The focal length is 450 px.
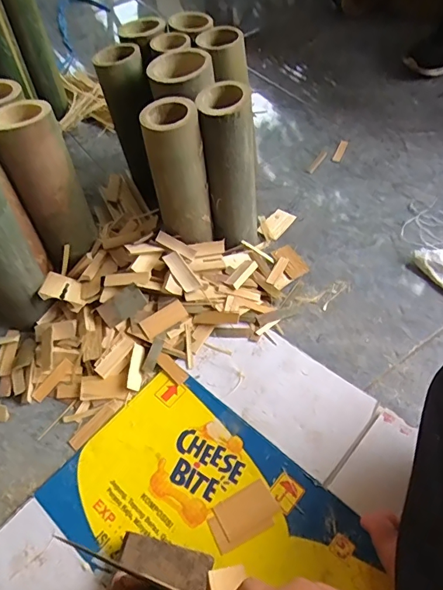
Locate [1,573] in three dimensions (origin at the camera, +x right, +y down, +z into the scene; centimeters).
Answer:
(-26.4, 33.5, 53.8)

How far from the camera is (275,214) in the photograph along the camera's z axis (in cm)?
86.3

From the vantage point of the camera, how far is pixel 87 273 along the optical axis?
2.483ft

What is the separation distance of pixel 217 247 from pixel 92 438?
36.2cm

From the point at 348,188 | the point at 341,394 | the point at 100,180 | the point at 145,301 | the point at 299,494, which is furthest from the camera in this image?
the point at 100,180

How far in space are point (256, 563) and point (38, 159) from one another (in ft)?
1.995

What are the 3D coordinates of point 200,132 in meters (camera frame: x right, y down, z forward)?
(-0.030, -0.232, 0.639)

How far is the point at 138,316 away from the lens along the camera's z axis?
0.707 m

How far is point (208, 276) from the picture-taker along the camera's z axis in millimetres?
736

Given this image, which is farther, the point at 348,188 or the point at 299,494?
the point at 348,188

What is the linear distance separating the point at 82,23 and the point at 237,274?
4.316 ft

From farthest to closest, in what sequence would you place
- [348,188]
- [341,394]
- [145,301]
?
1. [348,188]
2. [145,301]
3. [341,394]

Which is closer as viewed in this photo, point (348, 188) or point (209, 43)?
point (209, 43)

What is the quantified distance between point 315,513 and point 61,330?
0.458 meters

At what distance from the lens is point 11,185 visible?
684 mm

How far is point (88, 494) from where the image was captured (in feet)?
1.915

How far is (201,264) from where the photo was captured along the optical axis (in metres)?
0.756

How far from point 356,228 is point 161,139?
42.2cm

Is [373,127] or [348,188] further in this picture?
[373,127]

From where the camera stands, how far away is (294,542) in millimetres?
535

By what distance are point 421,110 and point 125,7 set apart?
1.168 meters

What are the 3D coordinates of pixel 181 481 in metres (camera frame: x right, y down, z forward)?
(-0.052, 0.245, 0.587)

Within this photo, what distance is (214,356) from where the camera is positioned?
0.690 metres
